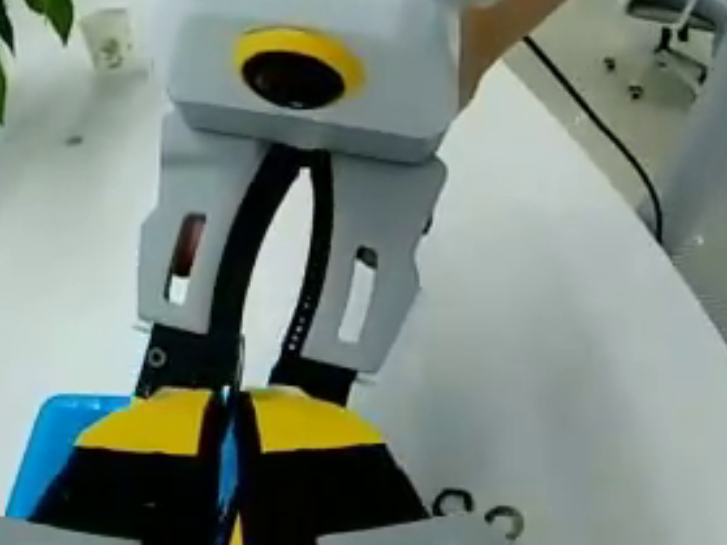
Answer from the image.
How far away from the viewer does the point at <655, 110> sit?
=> 2.106 metres
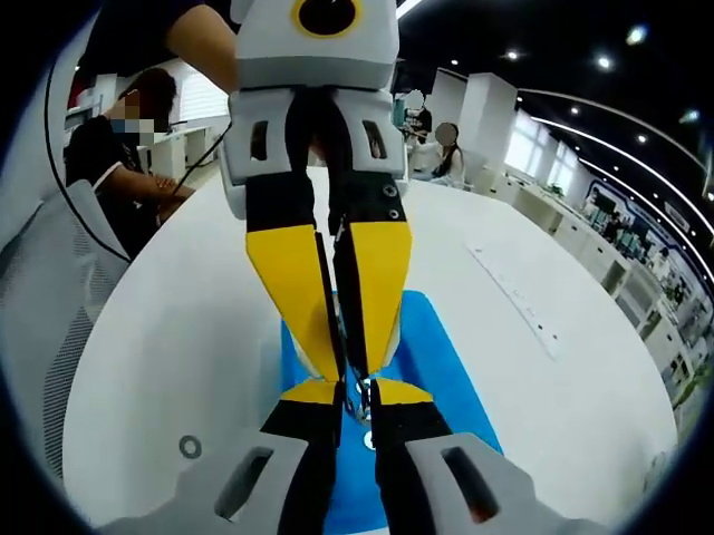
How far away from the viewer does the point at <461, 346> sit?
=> 0.230 metres
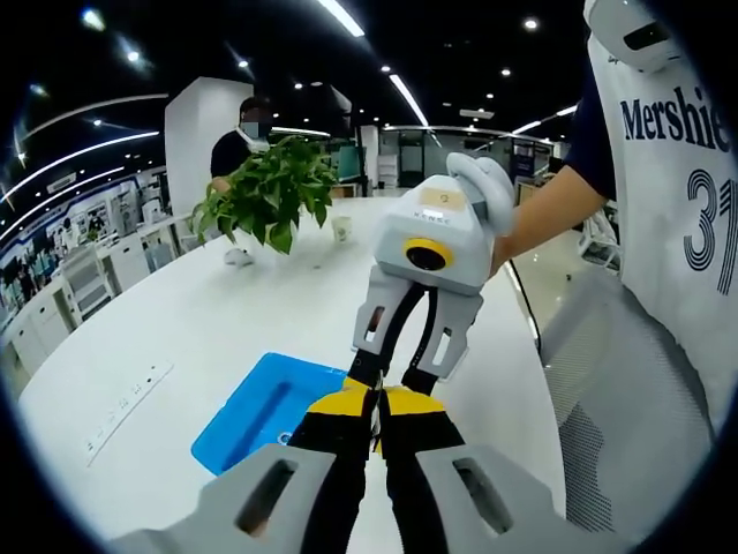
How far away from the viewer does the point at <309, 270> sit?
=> 0.611 metres
